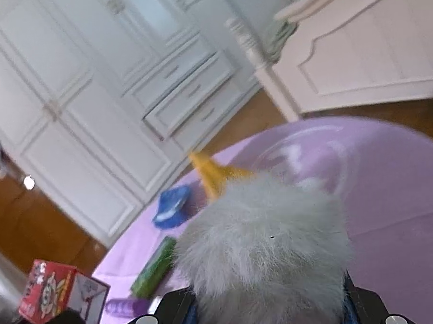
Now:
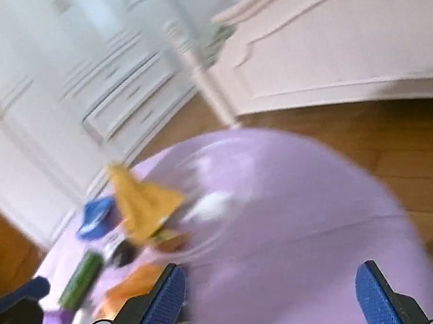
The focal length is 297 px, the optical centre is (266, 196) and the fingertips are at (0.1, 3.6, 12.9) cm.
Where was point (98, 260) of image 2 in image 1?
[176, 247]
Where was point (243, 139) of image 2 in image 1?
[331, 126]
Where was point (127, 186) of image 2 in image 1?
[211, 172]
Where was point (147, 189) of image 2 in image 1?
[234, 174]
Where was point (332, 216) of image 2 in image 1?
out of view
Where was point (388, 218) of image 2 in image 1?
out of view
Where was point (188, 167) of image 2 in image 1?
[275, 155]
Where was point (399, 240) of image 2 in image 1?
out of view
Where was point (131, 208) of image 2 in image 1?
[216, 194]
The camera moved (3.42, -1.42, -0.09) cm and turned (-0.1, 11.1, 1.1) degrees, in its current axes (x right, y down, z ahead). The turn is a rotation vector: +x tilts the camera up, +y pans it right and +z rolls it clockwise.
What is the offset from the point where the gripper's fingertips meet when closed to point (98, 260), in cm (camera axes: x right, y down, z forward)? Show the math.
Same point in image 1: (176, 247)
Lens distortion: too large to triangulate
Depth by eye ~ 30.5 cm
Right of the camera ~ -19.9 cm
Down from the camera ~ 7.5 cm
From the fingertips = (right, down, depth) - fingertips = (-19.9, 7.5, 30.5) - (0.1, 3.6, 12.9) = (-20.0, 3.9, 17.6) cm
Between the fingers? no
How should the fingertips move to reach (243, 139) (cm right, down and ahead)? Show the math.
Same point in image 1: (331, 126)
Lens distortion: too large to triangulate
Depth by eye ~ 32.0 cm
Right of the camera ~ -2.5 cm
Down from the camera ~ -6.3 cm
From the fingertips = (right, down, depth) - fingertips = (-2.5, -6.3, 32.0) - (0.1, 3.6, 12.9) = (-2.6, -9.9, 19.1) cm
Between the fingers? no
